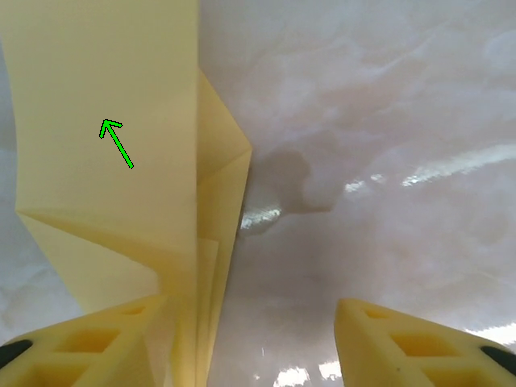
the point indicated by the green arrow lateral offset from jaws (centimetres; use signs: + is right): -6.2
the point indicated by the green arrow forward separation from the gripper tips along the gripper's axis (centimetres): 6.0
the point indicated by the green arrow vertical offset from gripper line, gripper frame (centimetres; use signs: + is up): 4.3
